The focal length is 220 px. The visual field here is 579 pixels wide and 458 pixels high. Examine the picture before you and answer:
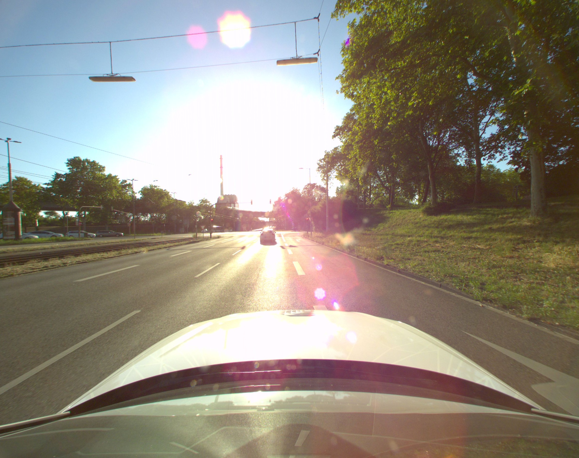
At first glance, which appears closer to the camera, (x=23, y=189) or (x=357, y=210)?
(x=357, y=210)

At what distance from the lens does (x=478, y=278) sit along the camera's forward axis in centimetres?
587

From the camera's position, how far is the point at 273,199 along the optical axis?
3776 cm

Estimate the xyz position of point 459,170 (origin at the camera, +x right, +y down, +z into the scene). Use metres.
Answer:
(25.21, -8.66, 32.98)

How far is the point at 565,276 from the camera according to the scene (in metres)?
5.18

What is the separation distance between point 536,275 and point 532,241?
158 inches

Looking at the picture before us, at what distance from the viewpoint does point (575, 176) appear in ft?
72.6

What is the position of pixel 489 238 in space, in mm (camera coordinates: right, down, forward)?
(8936, 478, 9874)

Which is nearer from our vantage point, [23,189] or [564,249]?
[564,249]

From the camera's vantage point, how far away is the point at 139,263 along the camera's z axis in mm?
10254

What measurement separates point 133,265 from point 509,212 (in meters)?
19.8

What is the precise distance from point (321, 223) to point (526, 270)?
112 feet

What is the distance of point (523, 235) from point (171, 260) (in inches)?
627

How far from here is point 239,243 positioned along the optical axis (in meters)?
22.1

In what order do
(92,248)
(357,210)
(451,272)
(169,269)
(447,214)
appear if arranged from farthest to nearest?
(357,210), (92,248), (447,214), (169,269), (451,272)

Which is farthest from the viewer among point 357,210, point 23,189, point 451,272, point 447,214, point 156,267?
point 23,189

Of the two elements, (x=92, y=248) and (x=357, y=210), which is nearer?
(x=92, y=248)

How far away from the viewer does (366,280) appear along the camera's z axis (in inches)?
253

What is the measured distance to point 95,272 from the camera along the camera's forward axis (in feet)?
26.4

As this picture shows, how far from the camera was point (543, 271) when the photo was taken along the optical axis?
570cm

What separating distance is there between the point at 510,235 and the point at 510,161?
4188 mm

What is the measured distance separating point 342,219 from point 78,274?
110 feet

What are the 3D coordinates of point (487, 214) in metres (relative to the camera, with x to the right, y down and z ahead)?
(12.34, -0.86, 13.83)
